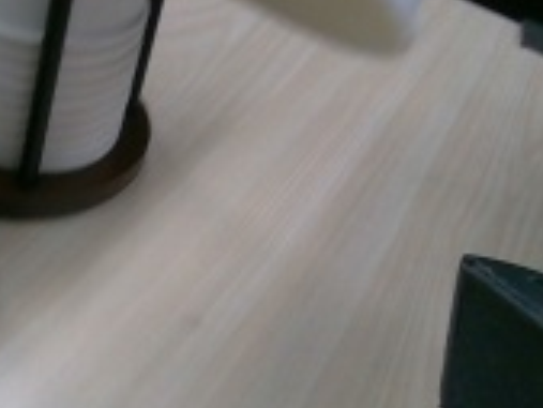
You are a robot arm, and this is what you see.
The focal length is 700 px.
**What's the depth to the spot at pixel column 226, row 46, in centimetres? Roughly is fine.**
Roughly 38 centimetres from the viewpoint.

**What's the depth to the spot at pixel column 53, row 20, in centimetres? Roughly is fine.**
Roughly 19 centimetres from the viewpoint.

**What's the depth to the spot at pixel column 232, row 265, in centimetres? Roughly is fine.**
Roughly 25 centimetres from the viewpoint.

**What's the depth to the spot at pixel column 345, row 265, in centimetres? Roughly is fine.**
Roughly 27 centimetres from the viewpoint.

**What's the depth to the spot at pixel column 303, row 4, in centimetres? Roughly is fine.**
Roughly 10 centimetres from the viewpoint.

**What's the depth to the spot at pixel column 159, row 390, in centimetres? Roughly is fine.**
Roughly 20 centimetres from the viewpoint.

